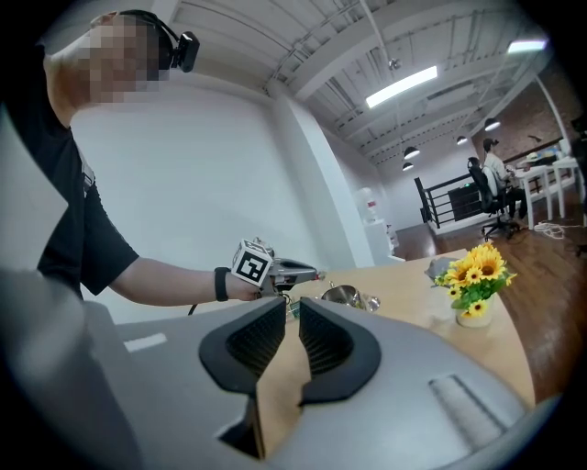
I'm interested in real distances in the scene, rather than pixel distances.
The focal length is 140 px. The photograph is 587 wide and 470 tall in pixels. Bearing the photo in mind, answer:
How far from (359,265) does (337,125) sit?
9.955 feet

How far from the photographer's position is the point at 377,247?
5.193ft

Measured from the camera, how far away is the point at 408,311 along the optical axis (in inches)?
12.71

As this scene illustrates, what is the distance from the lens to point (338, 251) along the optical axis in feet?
3.965

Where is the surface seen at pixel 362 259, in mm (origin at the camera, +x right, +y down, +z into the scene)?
(677, 272, 1286)

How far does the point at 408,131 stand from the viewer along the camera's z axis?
9.464ft

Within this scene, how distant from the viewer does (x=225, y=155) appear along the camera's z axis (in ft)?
2.678

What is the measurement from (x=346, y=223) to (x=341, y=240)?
15.9cm

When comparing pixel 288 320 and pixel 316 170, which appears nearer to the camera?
pixel 288 320

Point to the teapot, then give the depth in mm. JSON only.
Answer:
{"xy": [344, 296], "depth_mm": 334}

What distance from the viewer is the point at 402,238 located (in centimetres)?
308.5

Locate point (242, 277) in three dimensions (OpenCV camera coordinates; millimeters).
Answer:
(-102, 90, 255)

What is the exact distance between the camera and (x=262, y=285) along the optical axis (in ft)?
0.878

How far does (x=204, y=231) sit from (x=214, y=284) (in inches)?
19.69

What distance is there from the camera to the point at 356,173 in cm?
286.4

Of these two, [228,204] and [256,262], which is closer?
[256,262]

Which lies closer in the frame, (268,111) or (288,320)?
(288,320)

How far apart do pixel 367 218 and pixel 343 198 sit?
58.1 cm
